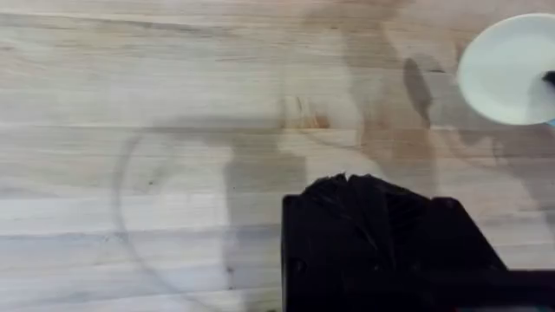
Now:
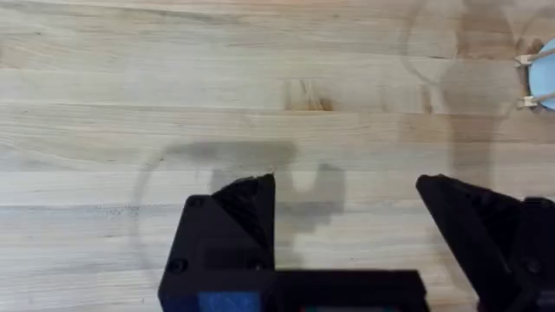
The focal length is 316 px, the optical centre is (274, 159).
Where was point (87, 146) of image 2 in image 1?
[69, 171]
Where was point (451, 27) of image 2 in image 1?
[452, 38]
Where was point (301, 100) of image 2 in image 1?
[296, 118]
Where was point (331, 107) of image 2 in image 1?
[328, 125]
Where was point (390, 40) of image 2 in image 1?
[389, 52]
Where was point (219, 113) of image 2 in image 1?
[211, 133]
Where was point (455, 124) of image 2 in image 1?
[453, 140]
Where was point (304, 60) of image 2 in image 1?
[300, 75]
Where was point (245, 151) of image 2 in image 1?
[239, 172]
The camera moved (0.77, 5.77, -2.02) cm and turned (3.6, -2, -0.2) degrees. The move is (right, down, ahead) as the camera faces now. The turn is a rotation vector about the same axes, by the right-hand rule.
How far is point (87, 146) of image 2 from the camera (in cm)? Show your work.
Match in image 1: (69, 171)
Lens distortion: small
Without the rotation = (69, 171) rotated by (-3.6, 2, 0.2) degrees = (83, 190)
Parallax in y = 190 - 146 = 44 px
Pixels from centre = 190 - 159 = 31 px
Depth = (focal length * move down - pixels from centre * move ahead) / parallax = (316 * 5.77 - 31 * (-2.02)) / 44 = (1823.32 - (-62.62)) / 44 = 1885.94 / 44 = 42.9 cm
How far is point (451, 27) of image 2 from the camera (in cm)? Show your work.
Match in image 1: (452, 38)
Lens distortion: small
Without the rotation = (452, 38) rotated by (-3.6, 2, 0.2) degrees = (463, 59)
Parallax in y = 59 - 27 = 32 px
Pixels from centre = 59 - 159 = -100 px
Depth = (focal length * move down - pixels from centre * move ahead) / parallax = (316 * 5.77 - (-100) * (-2.02)) / 32 = (1823.32 - 202) / 32 = 1621.32 / 32 = 50.7 cm
